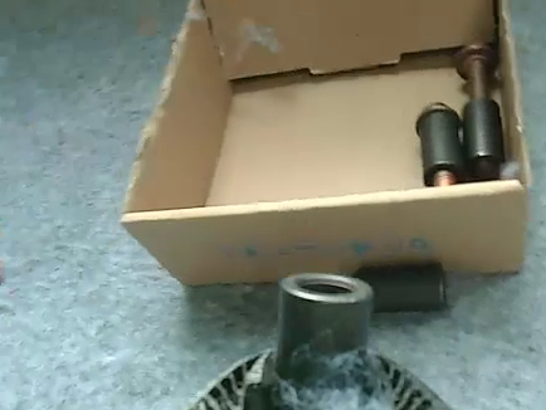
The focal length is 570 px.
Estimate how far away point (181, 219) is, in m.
0.212
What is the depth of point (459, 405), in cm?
20.1
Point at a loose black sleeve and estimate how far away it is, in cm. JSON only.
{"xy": [401, 286], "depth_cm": 21.6}
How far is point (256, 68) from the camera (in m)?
0.311
